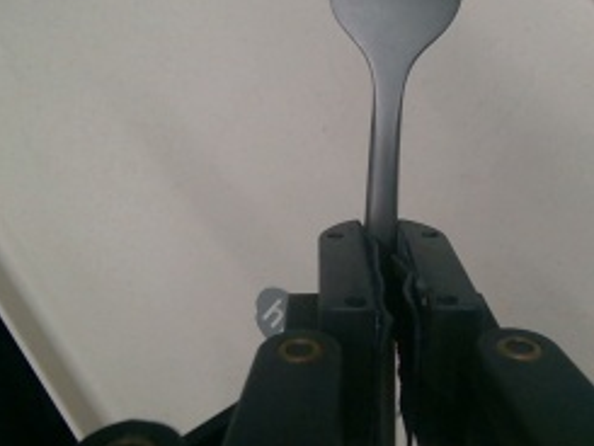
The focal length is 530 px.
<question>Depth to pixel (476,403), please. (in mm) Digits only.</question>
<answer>69</answer>
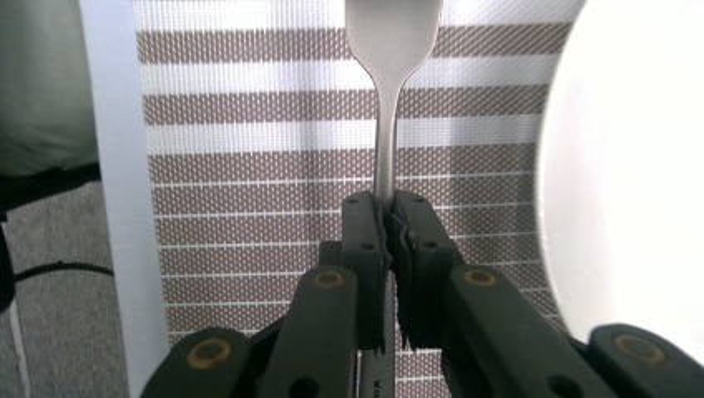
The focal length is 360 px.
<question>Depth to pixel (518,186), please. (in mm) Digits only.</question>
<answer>148</answer>
